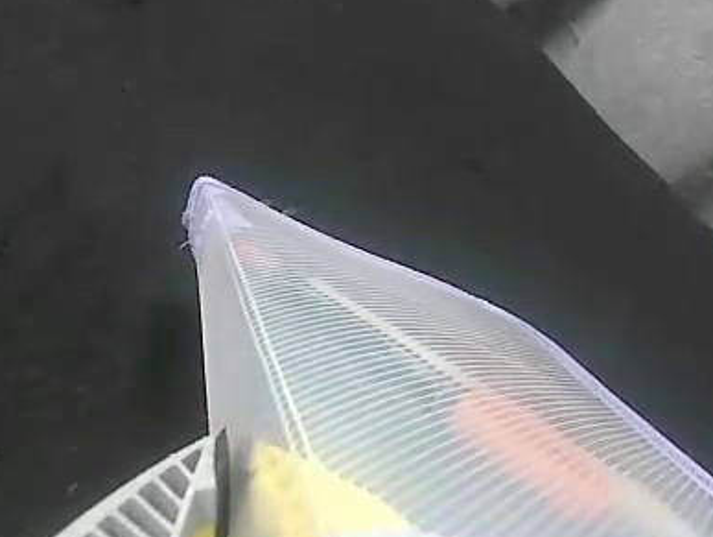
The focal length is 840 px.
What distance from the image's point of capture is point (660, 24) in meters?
0.52

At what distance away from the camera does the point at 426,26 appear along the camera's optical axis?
0.40 m

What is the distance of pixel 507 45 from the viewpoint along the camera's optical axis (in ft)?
1.35

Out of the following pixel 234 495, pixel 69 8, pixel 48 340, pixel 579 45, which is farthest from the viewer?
pixel 579 45

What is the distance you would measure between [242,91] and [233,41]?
0.02 metres

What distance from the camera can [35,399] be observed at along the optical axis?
0.26 m

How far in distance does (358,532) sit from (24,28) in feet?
0.91

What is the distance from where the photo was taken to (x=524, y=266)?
0.36 m

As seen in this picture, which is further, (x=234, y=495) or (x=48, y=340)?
(x=48, y=340)

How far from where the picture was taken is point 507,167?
378 mm

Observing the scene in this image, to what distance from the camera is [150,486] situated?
115 millimetres

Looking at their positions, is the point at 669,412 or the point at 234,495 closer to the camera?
the point at 234,495

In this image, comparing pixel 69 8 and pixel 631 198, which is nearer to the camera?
pixel 69 8

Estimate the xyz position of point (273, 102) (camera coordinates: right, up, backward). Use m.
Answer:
(-0.034, 0.068, -0.346)

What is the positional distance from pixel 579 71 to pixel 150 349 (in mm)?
389

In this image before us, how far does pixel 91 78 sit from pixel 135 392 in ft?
0.41

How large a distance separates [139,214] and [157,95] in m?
0.05

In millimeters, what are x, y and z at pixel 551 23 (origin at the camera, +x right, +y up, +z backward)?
(131, 165, -585)

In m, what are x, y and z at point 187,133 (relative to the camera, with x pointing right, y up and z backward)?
(-0.065, 0.052, -0.323)

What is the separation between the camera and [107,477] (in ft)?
0.83

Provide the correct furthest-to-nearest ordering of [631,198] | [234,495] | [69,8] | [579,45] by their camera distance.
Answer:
[579,45] → [631,198] → [69,8] → [234,495]

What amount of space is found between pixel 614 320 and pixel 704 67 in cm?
23.1

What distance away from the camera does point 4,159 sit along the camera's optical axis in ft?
0.95
